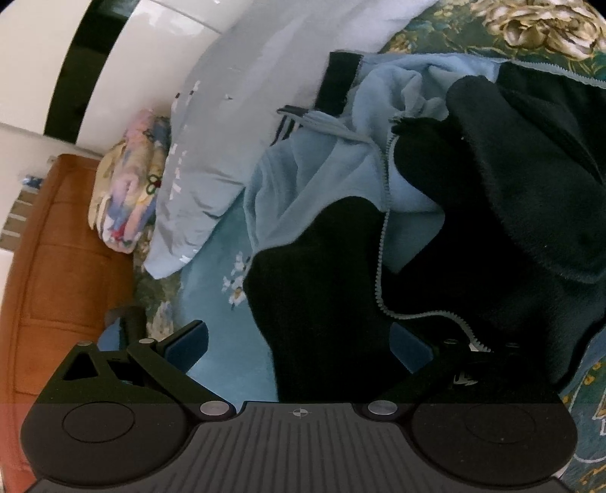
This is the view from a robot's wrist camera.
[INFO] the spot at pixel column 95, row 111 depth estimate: 1.219 m
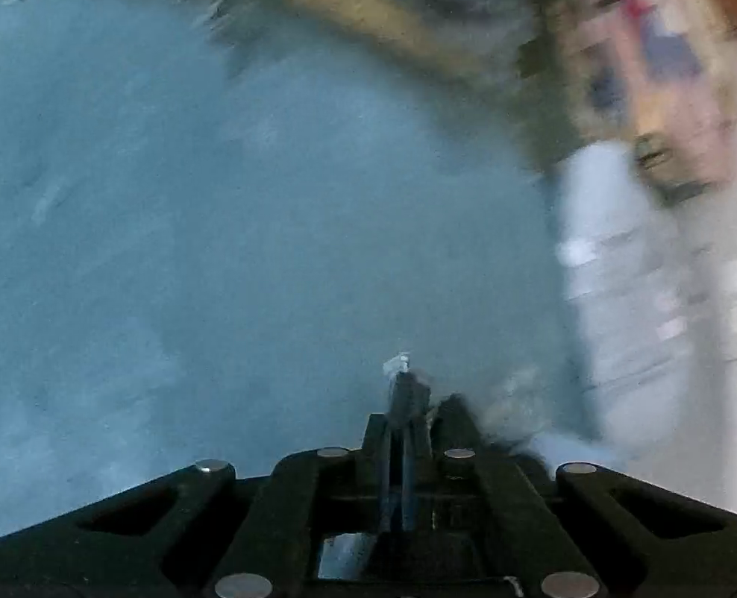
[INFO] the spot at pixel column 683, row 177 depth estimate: 1.031 m
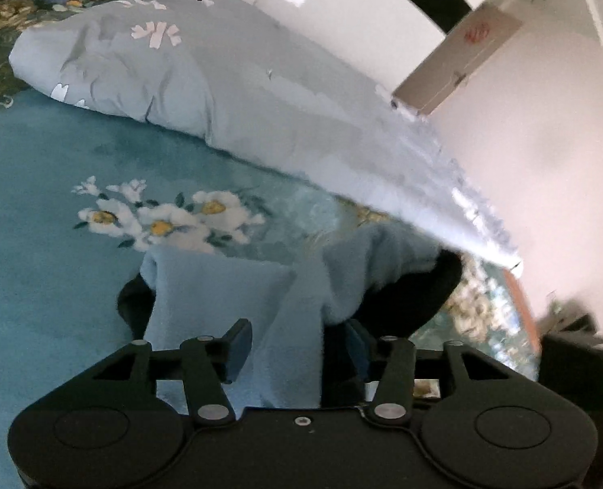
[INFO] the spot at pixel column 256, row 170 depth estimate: 0.438 m
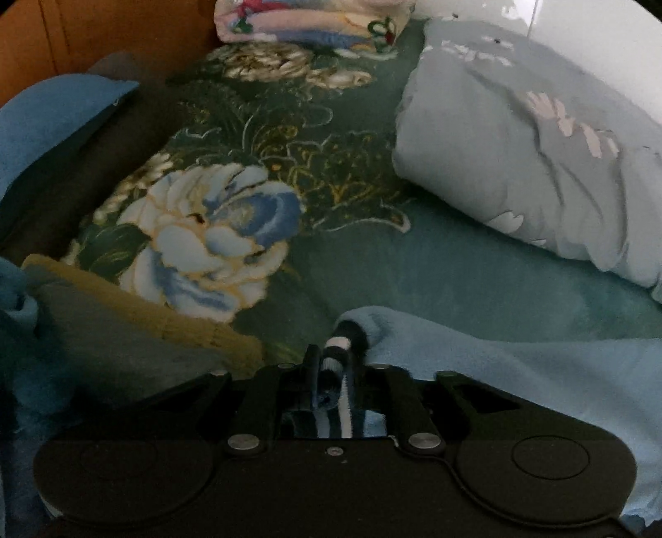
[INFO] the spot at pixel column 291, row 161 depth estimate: 0.314 m
